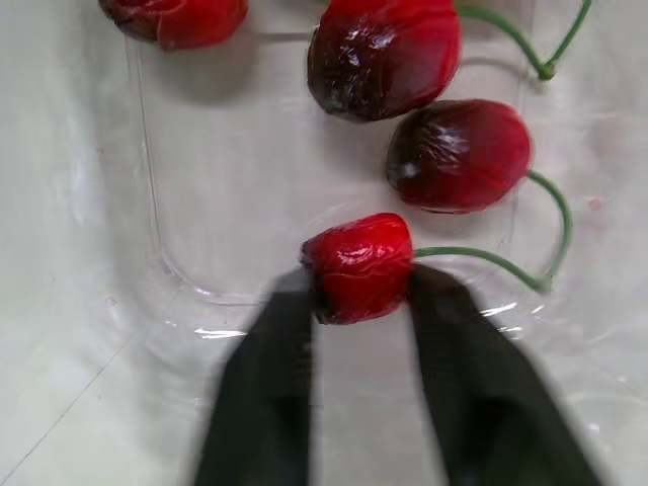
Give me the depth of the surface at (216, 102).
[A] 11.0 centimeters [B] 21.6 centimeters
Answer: [A] 11.0 centimeters
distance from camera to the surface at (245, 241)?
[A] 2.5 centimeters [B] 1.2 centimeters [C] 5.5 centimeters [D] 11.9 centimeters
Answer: [D] 11.9 centimeters
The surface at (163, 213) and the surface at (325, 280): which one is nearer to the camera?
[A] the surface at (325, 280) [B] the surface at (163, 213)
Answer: [A] the surface at (325, 280)
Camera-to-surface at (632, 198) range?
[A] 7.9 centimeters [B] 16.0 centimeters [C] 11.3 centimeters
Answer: [C] 11.3 centimeters
